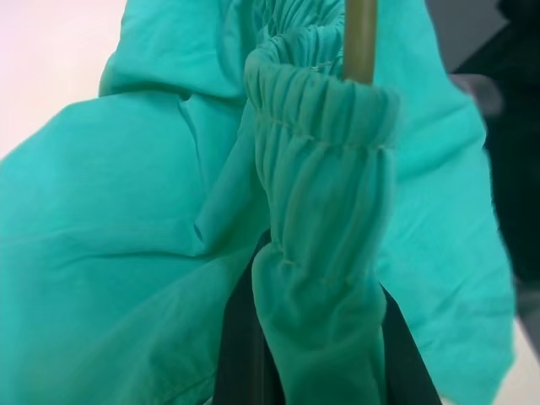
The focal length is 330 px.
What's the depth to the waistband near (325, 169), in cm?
Roughly 5.7 cm.

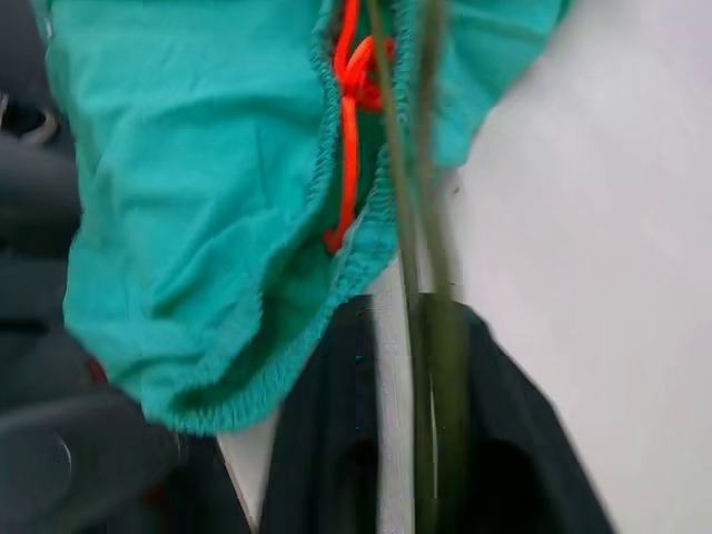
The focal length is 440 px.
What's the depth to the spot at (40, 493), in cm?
Roughly 26.3 cm.

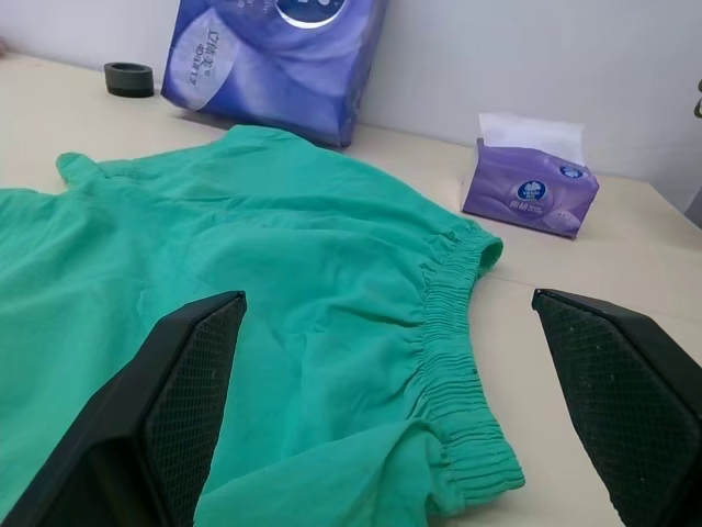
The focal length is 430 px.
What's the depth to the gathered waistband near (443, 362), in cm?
Roughly 23.3 cm.

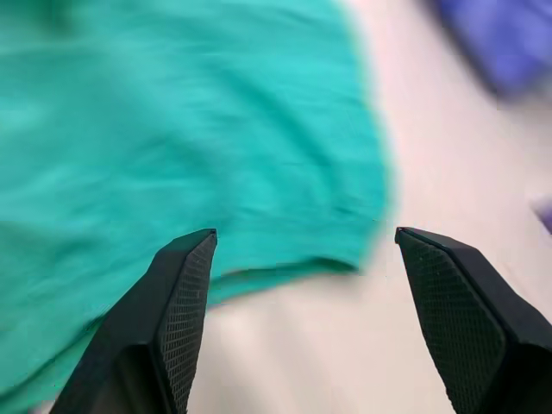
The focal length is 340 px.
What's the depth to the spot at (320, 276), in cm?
Roughly 23.7 cm.

